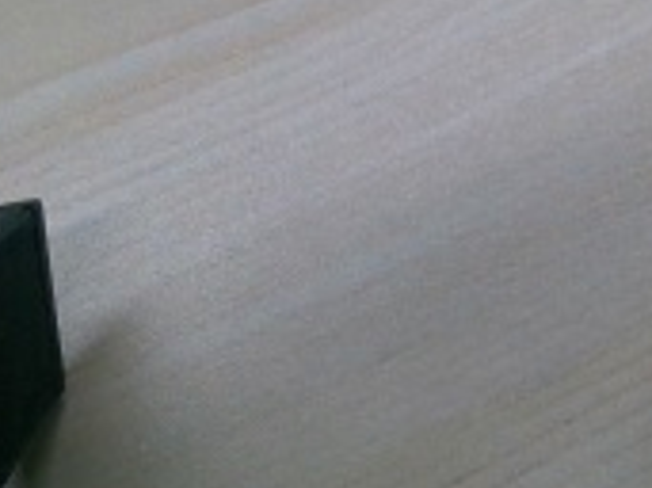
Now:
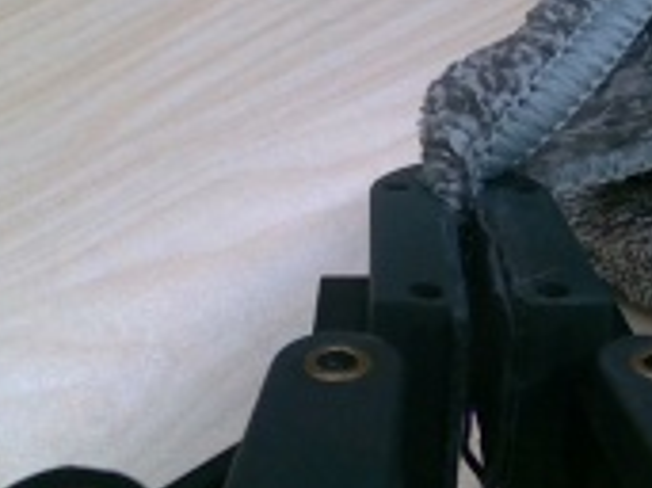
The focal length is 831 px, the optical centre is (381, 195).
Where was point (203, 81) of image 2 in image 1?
out of view
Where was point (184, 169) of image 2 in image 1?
out of view
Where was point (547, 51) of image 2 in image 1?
out of view
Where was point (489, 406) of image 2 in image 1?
on the gripper
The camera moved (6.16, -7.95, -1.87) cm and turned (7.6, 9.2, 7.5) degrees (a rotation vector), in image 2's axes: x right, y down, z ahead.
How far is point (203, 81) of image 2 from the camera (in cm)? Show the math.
Match in image 1: out of view, so can't triangulate
Depth by eye: about 21.3 cm
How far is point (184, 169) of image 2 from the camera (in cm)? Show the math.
Match in image 1: out of view, so can't triangulate
Depth by eye: about 19.7 cm
